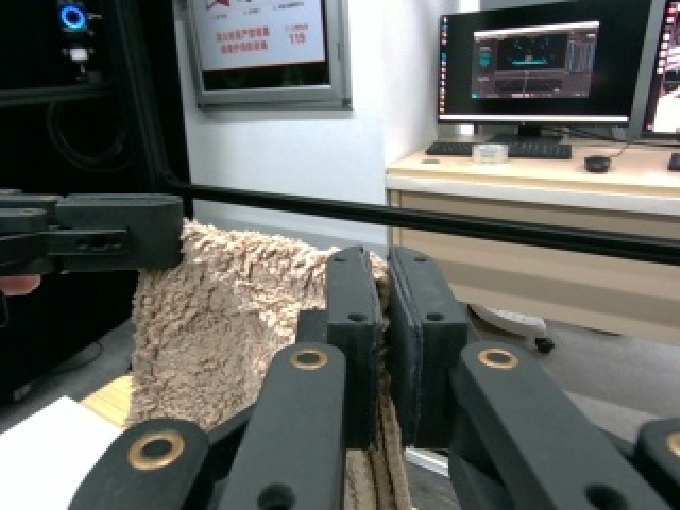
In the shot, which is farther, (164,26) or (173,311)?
(164,26)

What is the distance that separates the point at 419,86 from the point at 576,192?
25.75 inches

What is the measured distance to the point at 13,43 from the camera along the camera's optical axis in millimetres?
1242

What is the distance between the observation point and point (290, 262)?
16.1 cm

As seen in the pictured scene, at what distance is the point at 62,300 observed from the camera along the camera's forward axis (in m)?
1.648

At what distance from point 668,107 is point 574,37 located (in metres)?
0.334

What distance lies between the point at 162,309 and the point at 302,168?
1.417m

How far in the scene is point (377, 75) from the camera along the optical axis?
51.37 inches

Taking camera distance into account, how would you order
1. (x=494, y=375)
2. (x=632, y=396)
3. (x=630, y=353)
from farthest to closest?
1. (x=630, y=353)
2. (x=632, y=396)
3. (x=494, y=375)

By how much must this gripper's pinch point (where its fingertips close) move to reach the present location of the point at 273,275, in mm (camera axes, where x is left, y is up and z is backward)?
(32, -1, -50)

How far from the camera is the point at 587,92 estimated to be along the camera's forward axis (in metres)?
1.412

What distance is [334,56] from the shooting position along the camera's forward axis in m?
1.332

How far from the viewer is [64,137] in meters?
1.398

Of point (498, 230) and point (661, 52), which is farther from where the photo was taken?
point (661, 52)

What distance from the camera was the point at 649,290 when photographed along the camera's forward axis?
3.843 feet

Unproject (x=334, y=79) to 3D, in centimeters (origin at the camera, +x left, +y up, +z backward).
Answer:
(1.6, 51.6, -135.7)

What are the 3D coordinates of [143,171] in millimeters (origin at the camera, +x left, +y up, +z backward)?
(640, 273, -1495)

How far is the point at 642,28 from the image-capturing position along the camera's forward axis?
1.288 m

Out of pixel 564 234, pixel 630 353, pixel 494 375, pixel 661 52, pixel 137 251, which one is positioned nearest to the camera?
pixel 494 375

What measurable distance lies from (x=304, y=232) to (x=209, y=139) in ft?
1.674

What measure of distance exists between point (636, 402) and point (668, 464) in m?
1.713

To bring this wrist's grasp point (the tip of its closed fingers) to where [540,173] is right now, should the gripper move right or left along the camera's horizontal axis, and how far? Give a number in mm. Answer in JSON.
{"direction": "right", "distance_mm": 529}

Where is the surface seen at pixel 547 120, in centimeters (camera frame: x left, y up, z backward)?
(-67.5, 44.0, -150.3)

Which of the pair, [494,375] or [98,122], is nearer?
[494,375]

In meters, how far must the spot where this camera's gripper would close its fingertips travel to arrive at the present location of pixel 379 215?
0.999

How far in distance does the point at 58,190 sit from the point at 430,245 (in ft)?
3.831

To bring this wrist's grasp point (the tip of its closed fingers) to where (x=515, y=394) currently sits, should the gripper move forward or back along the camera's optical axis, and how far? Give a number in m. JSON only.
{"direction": "back", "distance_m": 0.050}
